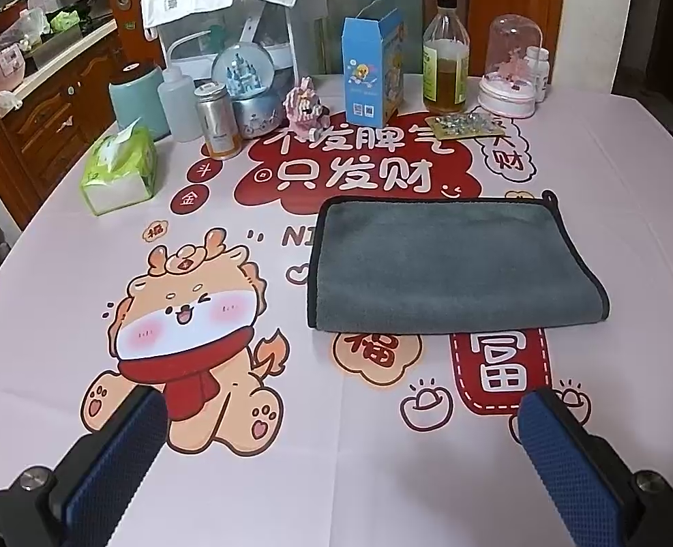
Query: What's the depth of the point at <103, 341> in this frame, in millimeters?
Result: 402 millimeters
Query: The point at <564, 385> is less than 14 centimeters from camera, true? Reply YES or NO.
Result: NO
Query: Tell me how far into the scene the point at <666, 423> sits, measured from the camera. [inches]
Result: 11.2 inches
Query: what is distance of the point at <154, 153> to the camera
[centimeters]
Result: 61.5 centimeters
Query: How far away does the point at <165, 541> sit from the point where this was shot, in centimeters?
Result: 26.8 centimeters
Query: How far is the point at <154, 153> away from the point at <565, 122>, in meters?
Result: 0.701 meters
